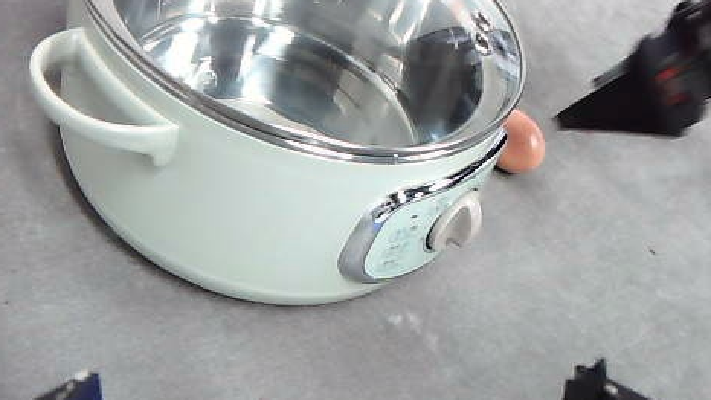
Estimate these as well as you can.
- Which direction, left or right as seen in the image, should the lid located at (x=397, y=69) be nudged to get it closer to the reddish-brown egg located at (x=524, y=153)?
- right
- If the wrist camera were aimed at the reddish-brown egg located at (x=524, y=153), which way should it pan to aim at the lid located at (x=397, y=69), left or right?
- left
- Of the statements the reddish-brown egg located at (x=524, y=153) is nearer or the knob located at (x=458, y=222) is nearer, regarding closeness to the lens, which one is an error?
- the reddish-brown egg is nearer
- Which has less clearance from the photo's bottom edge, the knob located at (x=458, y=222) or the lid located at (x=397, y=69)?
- the knob
